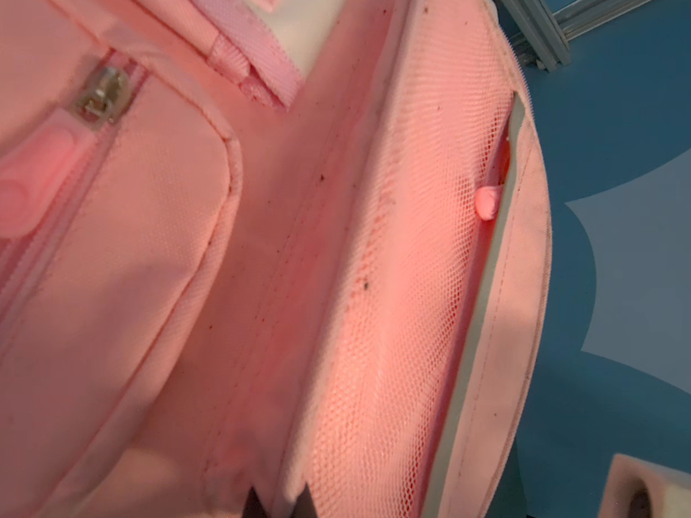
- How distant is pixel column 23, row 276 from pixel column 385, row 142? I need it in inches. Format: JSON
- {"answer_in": 3.5}
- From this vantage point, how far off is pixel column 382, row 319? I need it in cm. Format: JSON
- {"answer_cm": 11.0}
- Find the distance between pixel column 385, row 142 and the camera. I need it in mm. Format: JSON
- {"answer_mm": 102}
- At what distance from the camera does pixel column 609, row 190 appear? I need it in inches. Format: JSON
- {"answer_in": 22.6}
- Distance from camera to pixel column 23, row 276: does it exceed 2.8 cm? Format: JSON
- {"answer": true}
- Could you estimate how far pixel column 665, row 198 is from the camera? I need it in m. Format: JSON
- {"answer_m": 0.541}
